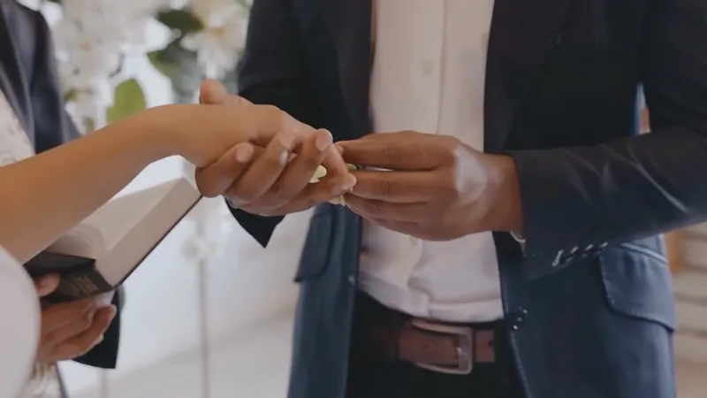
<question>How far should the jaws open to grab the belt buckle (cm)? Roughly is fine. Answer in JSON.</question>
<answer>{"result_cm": 6}</answer>
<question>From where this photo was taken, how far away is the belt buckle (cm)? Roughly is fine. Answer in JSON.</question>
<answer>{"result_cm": 122}</answer>
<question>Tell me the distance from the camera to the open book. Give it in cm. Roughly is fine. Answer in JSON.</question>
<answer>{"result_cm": 112}</answer>
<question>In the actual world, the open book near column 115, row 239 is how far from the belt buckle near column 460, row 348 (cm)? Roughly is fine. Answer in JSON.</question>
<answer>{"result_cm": 34}</answer>
